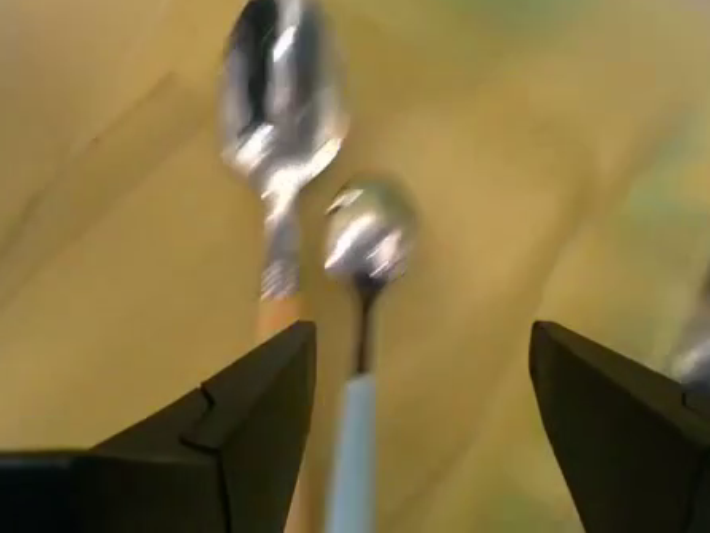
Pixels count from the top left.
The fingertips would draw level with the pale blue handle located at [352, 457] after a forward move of 1.4 inches.
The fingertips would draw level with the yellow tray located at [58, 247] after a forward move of 2.6 inches.
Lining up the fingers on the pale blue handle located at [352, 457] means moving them 0.8 inches to the left and 2.5 inches down.
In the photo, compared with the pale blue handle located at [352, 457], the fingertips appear higher.
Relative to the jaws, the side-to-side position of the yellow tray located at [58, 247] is 4.7 inches to the left.
